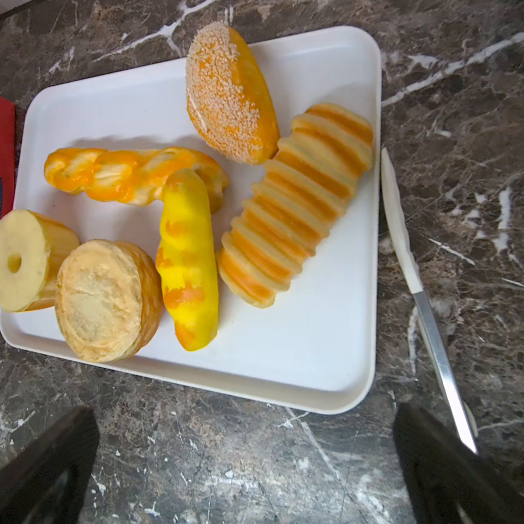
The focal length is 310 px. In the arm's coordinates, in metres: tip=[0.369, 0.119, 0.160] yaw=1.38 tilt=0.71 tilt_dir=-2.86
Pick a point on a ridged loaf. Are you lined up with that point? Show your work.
Ridged loaf: at (297, 200)
Where the gripper would land if lowered straight down: (315, 348)
Gap right in the image ~ -0.002 m
Gap up in the image ~ 0.094 m
Image right, in the arm's axes = (cos(yaw), sin(yaw)) = (cos(1.38), sin(1.38)) = (0.190, 0.982)
Image up, in the arm's axes = (-sin(yaw), cos(yaw)) = (-0.982, 0.190)
Move = gap right * image right + gap up * image up = -0.002 * (0.190, 0.982) + 0.094 * (-0.982, 0.190) = (-0.093, 0.016) m
New position = tip + move = (0.369, 0.119) + (-0.093, 0.016) = (0.276, 0.135) m
Distance to move = sqrt((-0.093)**2 + 0.016**2) = 0.094 m
Lined up (within 0.02 m)? 0.094 >= 0.02, so no
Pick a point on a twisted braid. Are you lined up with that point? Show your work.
Twisted braid: at (133, 174)
Where the gripper would land if lowered straight down: (315, 348)
Gap right in the image ~ -0.147 m
Gap up in the image ~ 0.135 m
Image right, in the arm's axes = (cos(yaw), sin(yaw)) = (cos(1.38), sin(1.38)) = (0.190, 0.982)
Image up, in the arm's axes = (-sin(yaw), cos(yaw)) = (-0.982, 0.190)
Move = gap right * image right + gap up * image up = -0.147 * (0.190, 0.982) + 0.135 * (-0.982, 0.190) = (-0.161, -0.119) m
New position = tip + move = (0.369, 0.119) + (-0.161, -0.119) = (0.208, 0.000) m
Distance to move = sqrt((-0.161)**2 + (-0.119)**2) = 0.200 m
Lined up (within 0.02 m)? 0.200 >= 0.02, so no
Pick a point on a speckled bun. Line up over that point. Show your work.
Speckled bun: at (228, 95)
Where the gripper would land if lowered straight down: (315, 348)
Gap right in the image ~ -0.045 m
Gap up in the image ~ 0.166 m
Image right, in the arm's axes = (cos(yaw), sin(yaw)) = (cos(1.38), sin(1.38)) = (0.190, 0.982)
Image up, in the arm's axes = (-sin(yaw), cos(yaw)) = (-0.982, 0.190)
Move = gap right * image right + gap up * image up = -0.045 * (0.190, 0.982) + 0.166 * (-0.982, 0.190) = (-0.172, -0.013) m
New position = tip + move = (0.369, 0.119) + (-0.172, -0.013) = (0.197, 0.106) m
Distance to move = sqrt((-0.172)**2 + (-0.013)**2) = 0.172 m
Lined up before moving (within 0.02 m)? 0.172 >= 0.02, so no
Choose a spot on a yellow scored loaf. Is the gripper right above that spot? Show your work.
Yellow scored loaf: at (187, 262)
Where the gripper would land if lowered straight down: (315, 348)
Gap right in the image ~ -0.077 m
Gap up in the image ~ 0.056 m
Image right, in the arm's axes = (cos(yaw), sin(yaw)) = (cos(1.38), sin(1.38)) = (0.190, 0.982)
Image up, in the arm's axes = (-sin(yaw), cos(yaw)) = (-0.982, 0.190)
Move = gap right * image right + gap up * image up = -0.077 * (0.190, 0.982) + 0.056 * (-0.982, 0.190) = (-0.070, -0.065) m
New position = tip + move = (0.369, 0.119) + (-0.070, -0.065) = (0.299, 0.054) m
Distance to move = sqrt((-0.070)**2 + (-0.065)**2) = 0.096 m
Lined up (within 0.02 m)? 0.096 >= 0.02, so no
